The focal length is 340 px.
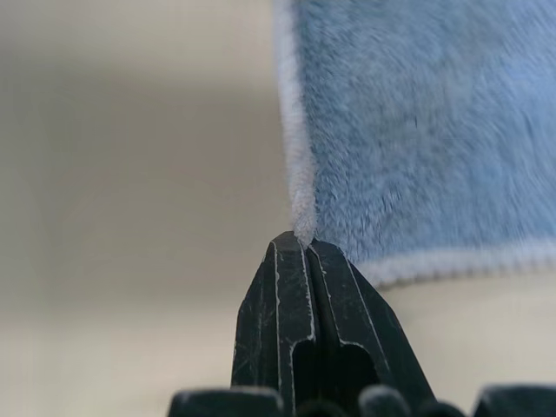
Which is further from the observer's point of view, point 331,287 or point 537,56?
point 537,56

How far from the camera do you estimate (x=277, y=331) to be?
59mm

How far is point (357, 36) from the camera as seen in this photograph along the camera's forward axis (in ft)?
0.336

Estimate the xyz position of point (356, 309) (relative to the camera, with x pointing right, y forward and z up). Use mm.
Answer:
(15, 64, -19)

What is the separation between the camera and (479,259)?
10.4 centimetres

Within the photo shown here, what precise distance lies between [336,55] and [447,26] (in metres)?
0.047

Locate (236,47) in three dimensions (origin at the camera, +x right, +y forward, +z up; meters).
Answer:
(-0.012, 0.109, 0.051)

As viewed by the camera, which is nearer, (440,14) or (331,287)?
(331,287)

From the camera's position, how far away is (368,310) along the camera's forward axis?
65 millimetres

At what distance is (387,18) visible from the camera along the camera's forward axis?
111 millimetres

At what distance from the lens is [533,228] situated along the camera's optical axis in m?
0.109

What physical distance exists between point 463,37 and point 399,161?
0.054 m

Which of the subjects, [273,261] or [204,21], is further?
[204,21]

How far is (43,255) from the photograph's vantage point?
0.336 feet

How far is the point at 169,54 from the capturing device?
0.364 ft

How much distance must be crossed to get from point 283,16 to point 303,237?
0.072 meters

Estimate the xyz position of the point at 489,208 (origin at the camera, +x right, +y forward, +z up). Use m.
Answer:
(0.067, 0.106, 0.000)

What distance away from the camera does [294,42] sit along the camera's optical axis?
103mm

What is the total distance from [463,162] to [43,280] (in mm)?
133

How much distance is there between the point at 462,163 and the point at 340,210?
43 mm
